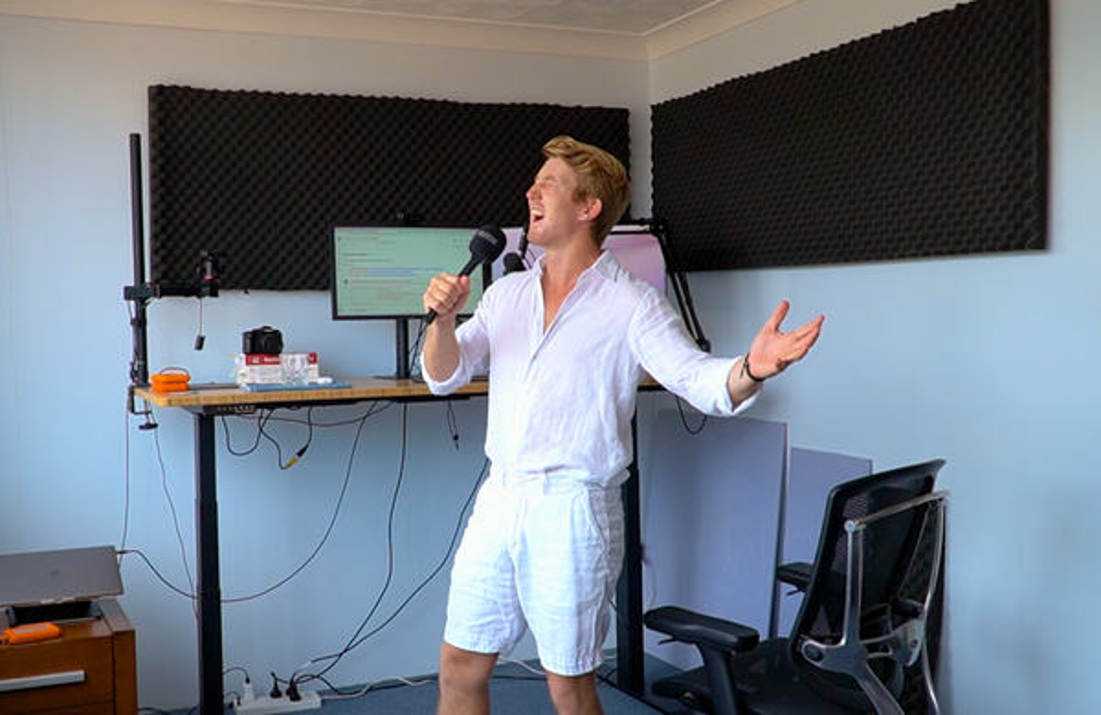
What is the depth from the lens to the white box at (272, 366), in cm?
344.5
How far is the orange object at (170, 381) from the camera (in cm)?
333.2
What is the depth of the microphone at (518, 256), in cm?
365.6
